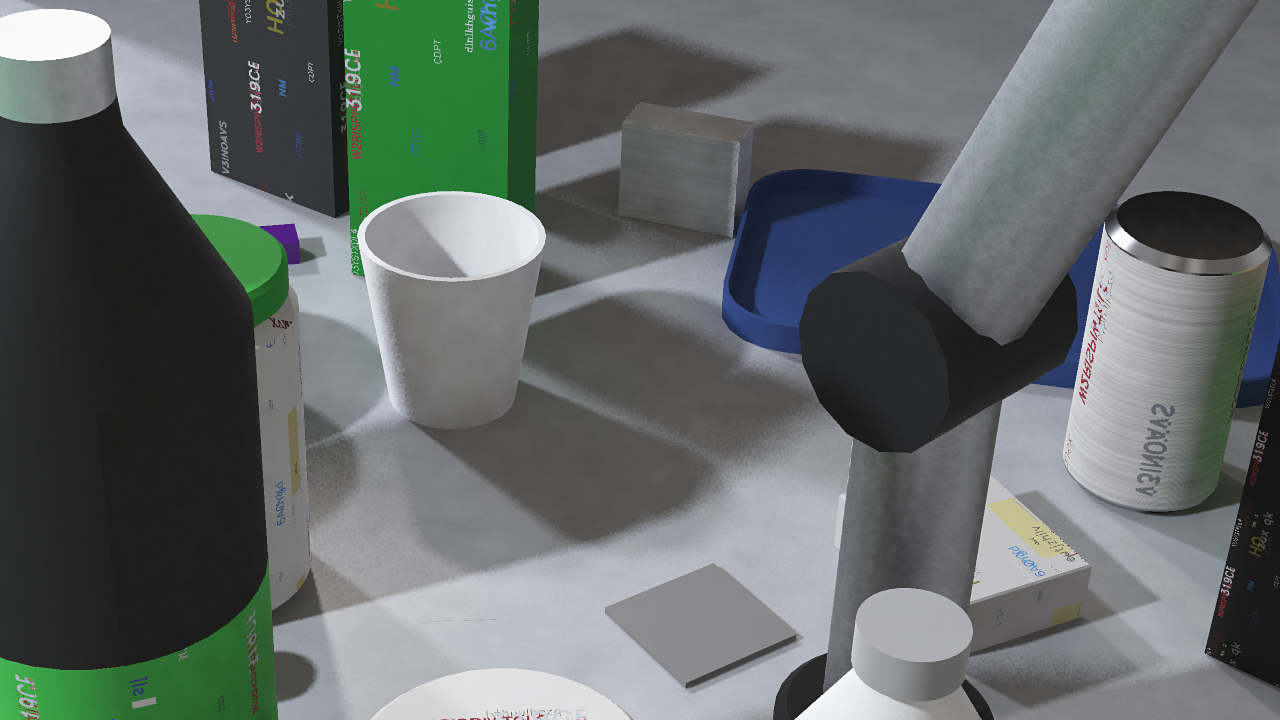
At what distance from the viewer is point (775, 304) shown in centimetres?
101.5

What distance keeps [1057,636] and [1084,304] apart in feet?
0.845

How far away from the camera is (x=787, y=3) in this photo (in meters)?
1.344

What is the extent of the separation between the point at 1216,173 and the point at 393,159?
46.7 cm

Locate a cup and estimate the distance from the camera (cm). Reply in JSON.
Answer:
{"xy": [451, 321], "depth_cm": 87.9}

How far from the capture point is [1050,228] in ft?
1.894

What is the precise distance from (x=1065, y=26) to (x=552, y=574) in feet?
1.201

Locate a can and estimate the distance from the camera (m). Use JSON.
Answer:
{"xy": [1164, 350], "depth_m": 0.842}

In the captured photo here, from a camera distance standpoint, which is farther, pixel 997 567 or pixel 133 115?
pixel 133 115

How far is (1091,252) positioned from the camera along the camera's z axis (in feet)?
3.522

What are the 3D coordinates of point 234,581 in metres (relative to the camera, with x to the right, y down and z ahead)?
(-0.107, 0.058, 0.556)

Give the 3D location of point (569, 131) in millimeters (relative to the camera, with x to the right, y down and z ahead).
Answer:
(-39, -127, 1173)

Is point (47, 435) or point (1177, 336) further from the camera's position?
point (1177, 336)

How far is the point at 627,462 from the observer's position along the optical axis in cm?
90.2

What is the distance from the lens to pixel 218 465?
0.533 metres

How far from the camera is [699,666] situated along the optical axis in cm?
78.6

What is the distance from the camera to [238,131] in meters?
1.087

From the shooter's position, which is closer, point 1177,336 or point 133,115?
point 1177,336

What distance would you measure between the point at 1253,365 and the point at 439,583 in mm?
407
